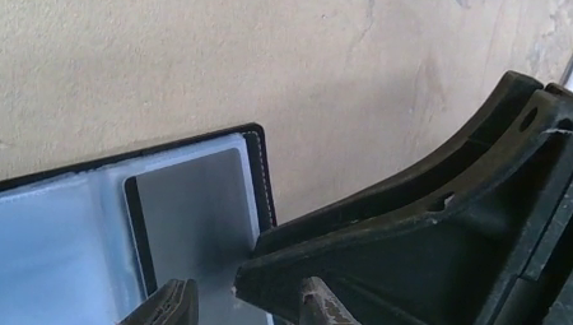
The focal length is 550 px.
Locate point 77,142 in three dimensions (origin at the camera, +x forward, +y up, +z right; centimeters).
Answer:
(18.1, 0.7, -7.0)

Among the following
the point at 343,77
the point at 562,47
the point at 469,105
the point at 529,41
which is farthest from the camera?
the point at 562,47

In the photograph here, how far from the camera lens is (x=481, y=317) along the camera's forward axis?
0.527ft

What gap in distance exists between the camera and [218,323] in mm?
215

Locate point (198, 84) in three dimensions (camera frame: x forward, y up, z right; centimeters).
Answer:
(21.2, 2.9, -3.4)

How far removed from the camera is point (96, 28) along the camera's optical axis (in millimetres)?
184

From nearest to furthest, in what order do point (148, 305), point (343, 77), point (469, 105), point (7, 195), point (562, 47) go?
point (148, 305) < point (7, 195) < point (343, 77) < point (469, 105) < point (562, 47)

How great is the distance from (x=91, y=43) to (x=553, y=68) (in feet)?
1.19

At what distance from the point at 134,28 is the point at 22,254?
85 mm

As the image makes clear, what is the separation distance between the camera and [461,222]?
0.530ft

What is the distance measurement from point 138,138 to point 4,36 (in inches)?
2.09

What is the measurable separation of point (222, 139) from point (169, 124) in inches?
0.91

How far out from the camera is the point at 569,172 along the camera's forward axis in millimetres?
145

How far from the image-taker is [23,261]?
0.16m

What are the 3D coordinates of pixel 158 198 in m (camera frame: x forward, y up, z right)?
(0.193, -0.013, -0.046)

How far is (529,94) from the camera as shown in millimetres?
187

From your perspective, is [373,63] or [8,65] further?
[373,63]

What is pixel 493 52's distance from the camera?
362 millimetres

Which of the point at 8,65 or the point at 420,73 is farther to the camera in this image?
the point at 420,73

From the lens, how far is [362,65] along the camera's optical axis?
0.903 feet

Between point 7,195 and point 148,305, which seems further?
point 7,195

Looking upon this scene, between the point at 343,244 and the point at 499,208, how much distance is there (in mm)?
49

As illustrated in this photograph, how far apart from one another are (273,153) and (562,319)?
129 mm
